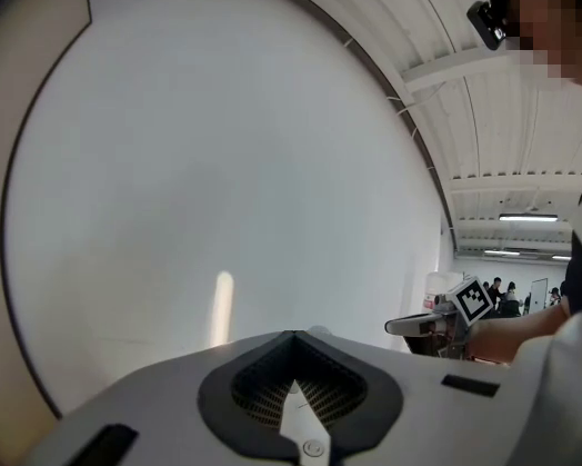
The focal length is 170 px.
How much larger is the depth of pixel (320,129) than that of pixel (176,210)?
Answer: 29.2 cm
What's the camera depth reading for pixel (355,261)?
Answer: 73.7 cm
Does the gap between the lens and pixel (232,281) exceed 73 cm? Return a boolean.
Answer: false
How far does the camera sit from pixel (400,118)?
Answer: 136.0 cm
Not the pixel distance, the real one: how far is pixel (176,210) from pixel (320,129)?
Answer: 60.9 cm
Which of pixel (429,236) and pixel (410,261) is at the greater distance from the camera?
Answer: pixel (429,236)
